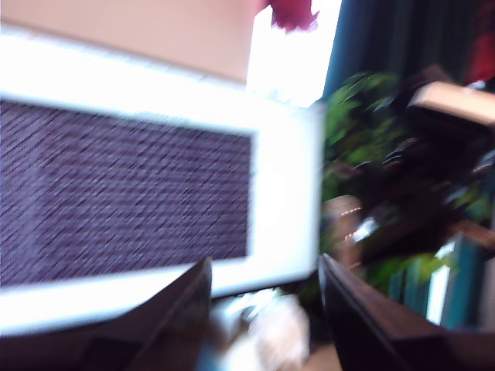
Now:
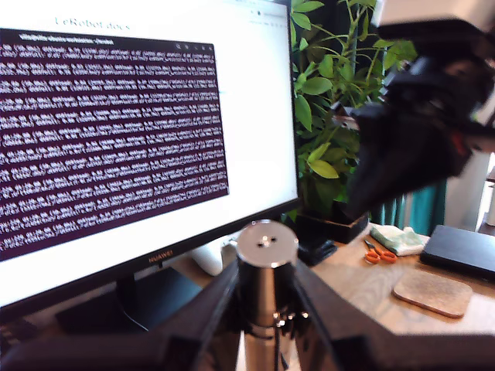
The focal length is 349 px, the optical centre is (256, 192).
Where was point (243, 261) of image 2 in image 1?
moved
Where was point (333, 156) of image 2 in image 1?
hidden
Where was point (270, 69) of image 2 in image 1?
[300, 161]
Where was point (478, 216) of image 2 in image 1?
out of view
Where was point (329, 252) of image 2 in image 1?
hidden
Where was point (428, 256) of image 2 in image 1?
hidden
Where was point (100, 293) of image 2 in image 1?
hidden
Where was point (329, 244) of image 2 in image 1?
hidden
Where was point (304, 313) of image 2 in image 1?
on the gripper
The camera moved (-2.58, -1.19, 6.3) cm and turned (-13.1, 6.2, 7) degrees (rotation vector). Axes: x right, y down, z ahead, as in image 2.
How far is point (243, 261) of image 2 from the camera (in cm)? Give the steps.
Same point in image 1: it moved, so can't triangulate
Estimated depth: about 9.3 cm
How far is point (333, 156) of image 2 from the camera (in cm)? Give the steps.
Same point in image 1: hidden, so can't triangulate
Estimated depth: about 65.4 cm
